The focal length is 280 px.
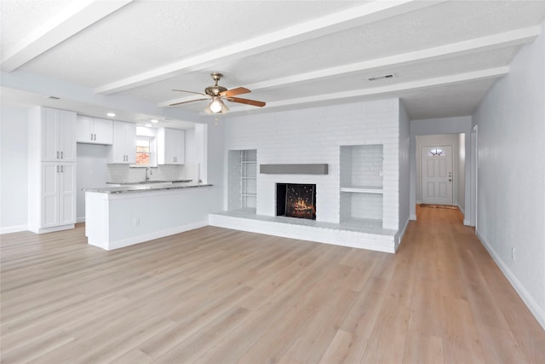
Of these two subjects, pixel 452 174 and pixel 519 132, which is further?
pixel 452 174

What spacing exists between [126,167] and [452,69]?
7105mm

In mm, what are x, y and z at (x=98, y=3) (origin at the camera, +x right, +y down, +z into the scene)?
(-1244, -1271, 2008)

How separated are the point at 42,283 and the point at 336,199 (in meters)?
4.34

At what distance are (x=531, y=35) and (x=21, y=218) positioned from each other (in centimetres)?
796

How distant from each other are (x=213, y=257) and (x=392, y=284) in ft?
7.57

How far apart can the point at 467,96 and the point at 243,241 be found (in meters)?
4.39

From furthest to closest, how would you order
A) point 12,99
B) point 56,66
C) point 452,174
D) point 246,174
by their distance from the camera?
point 452,174 → point 246,174 → point 12,99 → point 56,66

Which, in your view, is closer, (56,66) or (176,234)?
(56,66)

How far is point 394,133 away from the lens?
4.64 metres

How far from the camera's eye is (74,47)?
2938 millimetres

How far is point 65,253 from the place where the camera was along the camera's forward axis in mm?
4051

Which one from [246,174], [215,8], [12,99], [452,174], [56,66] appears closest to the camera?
[215,8]

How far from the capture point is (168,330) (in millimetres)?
2137

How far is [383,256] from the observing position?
13.2 ft

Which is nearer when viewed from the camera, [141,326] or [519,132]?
[141,326]

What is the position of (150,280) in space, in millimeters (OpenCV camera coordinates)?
(-1346, 1088, 3096)

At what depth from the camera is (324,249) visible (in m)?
4.36

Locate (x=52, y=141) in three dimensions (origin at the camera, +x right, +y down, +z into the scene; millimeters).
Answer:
(-4075, -741, 5203)

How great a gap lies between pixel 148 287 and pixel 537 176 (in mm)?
3783

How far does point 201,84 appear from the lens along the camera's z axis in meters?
4.12

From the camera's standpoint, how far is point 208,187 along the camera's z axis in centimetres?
615

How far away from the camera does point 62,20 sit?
2273mm
